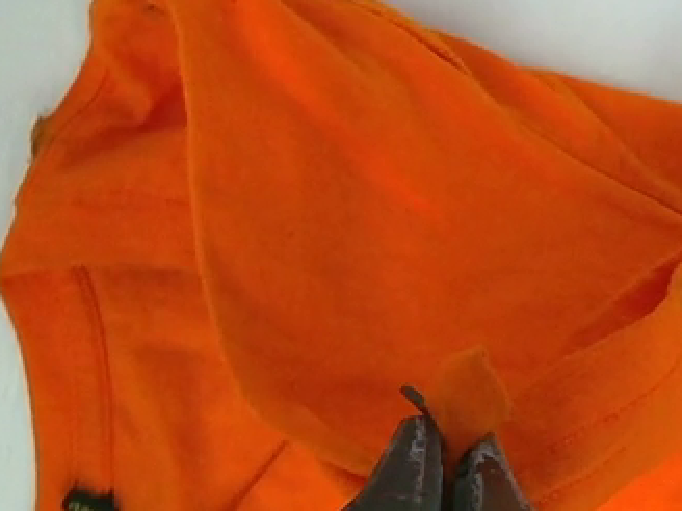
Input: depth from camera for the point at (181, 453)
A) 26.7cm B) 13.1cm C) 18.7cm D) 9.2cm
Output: A)
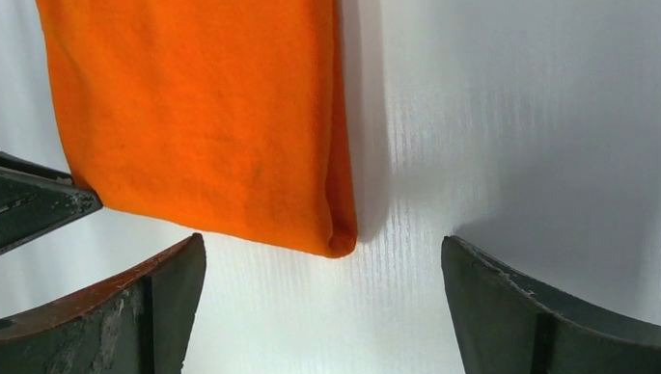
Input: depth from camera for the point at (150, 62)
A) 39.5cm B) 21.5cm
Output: B)
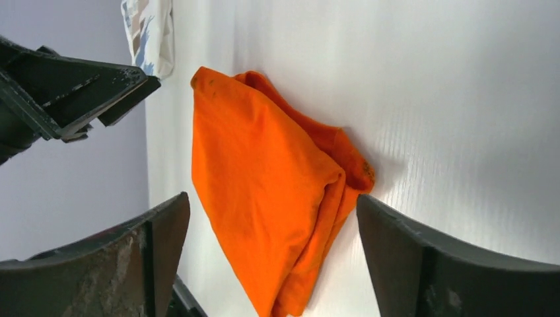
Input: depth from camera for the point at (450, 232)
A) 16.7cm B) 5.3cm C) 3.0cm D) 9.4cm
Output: A)
